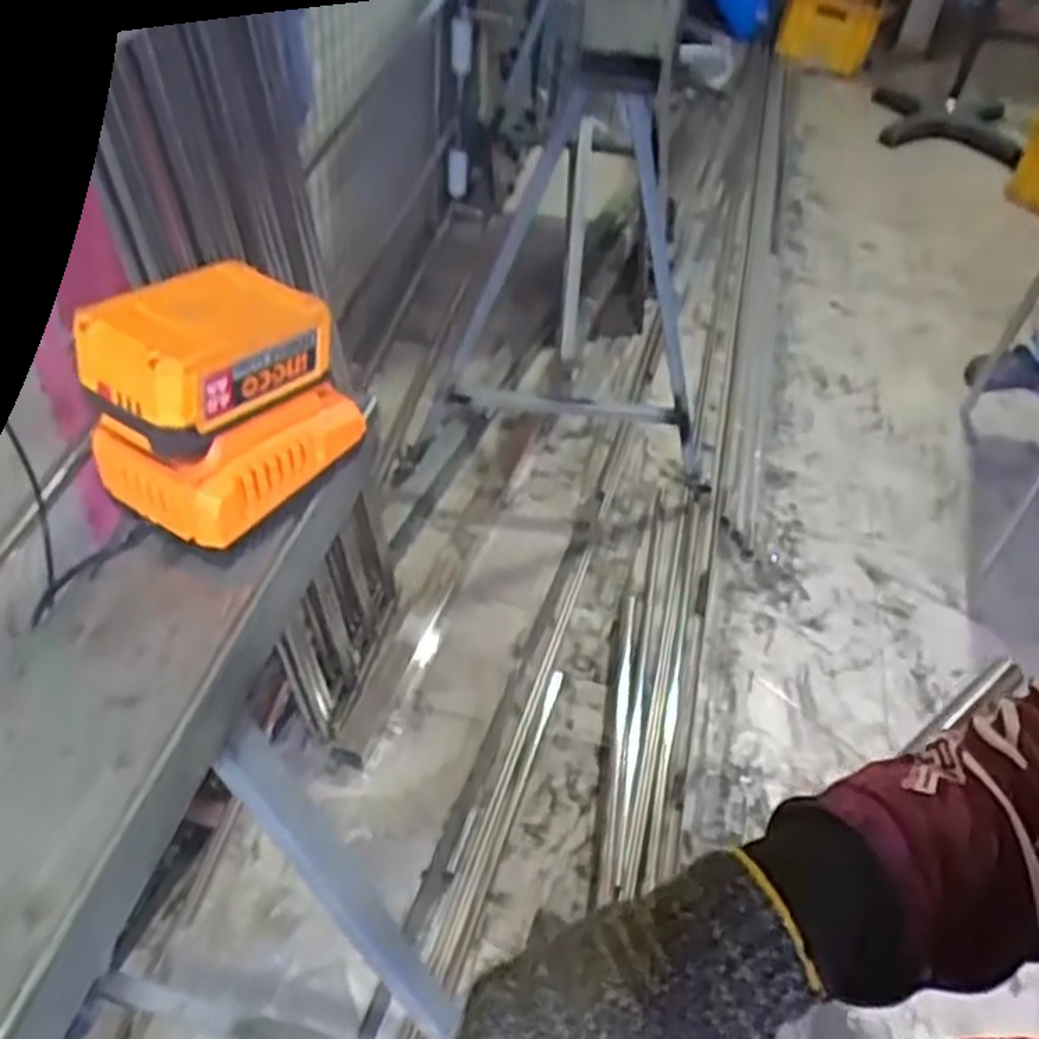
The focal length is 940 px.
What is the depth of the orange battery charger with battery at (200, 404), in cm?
50.1
